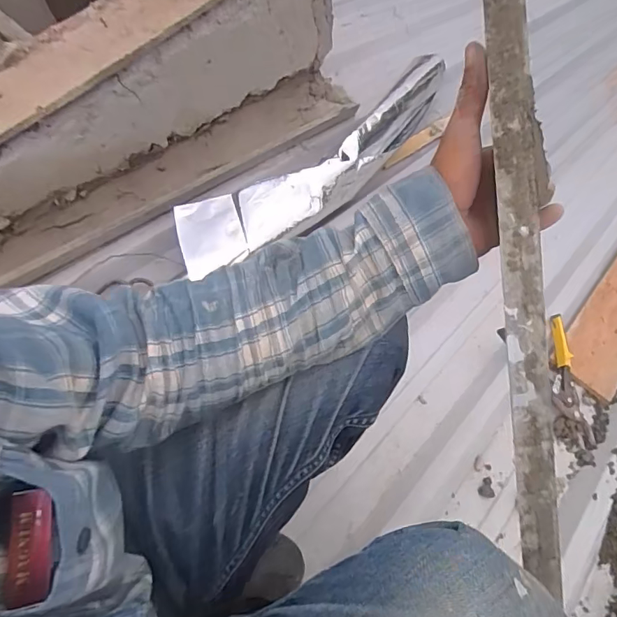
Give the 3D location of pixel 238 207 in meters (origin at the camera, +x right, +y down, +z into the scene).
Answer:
(-0.122, -0.182, 0.871)

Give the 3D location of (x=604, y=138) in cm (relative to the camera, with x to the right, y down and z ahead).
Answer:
(87.1, -50.1, 130.8)

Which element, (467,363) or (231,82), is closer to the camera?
(467,363)

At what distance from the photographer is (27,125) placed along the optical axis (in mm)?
746

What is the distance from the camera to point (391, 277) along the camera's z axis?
1.072ft

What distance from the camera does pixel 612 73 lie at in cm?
157.7

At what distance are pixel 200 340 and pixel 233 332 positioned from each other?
0.072 ft

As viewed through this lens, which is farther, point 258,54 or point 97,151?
point 258,54

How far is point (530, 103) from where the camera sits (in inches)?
11.38

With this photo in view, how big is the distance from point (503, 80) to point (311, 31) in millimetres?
888

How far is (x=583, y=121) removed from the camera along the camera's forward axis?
4.402ft

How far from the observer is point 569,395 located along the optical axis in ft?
2.566

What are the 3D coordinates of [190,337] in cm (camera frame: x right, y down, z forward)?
(-7.6, 1.9, 31.9)

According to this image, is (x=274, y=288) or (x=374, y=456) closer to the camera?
(x=274, y=288)

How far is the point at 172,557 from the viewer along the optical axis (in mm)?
360

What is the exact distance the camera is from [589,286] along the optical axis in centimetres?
94.8

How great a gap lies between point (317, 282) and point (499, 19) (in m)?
0.206

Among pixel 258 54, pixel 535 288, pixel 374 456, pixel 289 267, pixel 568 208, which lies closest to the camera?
pixel 535 288

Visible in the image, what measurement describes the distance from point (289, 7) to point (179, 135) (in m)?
0.343

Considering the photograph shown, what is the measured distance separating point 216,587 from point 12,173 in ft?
2.280

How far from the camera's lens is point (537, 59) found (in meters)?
1.576

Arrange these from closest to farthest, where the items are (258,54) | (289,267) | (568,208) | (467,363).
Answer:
1. (289,267)
2. (467,363)
3. (258,54)
4. (568,208)

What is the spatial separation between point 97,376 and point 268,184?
647 mm
